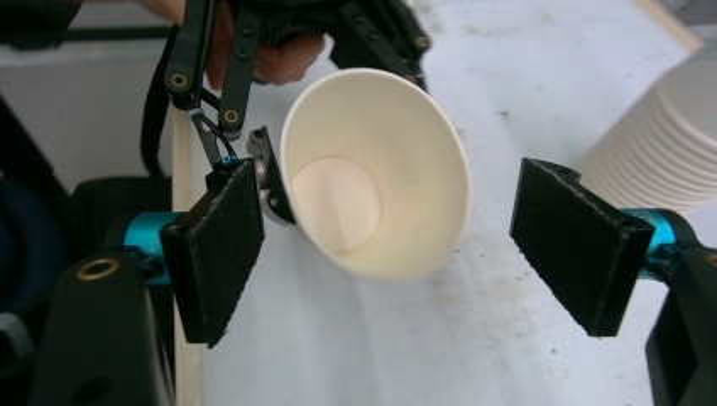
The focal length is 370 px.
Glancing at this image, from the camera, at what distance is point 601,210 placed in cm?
7.8

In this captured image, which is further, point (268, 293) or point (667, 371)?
point (268, 293)

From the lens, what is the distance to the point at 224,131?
0.149m

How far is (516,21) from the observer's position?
1.307 feet

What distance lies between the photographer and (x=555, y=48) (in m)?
0.378

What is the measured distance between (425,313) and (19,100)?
143.7cm

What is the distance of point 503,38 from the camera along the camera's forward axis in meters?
0.380

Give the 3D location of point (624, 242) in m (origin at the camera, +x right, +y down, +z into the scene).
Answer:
(0.052, 0.008, 0.072)

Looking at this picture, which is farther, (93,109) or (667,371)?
(93,109)

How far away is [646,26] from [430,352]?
453 millimetres

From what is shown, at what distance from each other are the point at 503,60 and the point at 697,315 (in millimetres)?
351

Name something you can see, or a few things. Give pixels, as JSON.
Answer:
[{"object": "cup", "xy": [377, 173]}]

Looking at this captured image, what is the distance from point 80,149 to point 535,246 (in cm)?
126.5

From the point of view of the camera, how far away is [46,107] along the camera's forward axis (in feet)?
3.619

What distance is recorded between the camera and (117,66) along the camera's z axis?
1214 millimetres

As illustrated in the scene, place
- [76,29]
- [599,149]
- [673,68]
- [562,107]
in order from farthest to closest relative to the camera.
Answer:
[76,29]
[562,107]
[599,149]
[673,68]

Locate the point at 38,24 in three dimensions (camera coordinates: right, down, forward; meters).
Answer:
(-0.258, -0.143, 0.295)

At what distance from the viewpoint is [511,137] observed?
305 millimetres
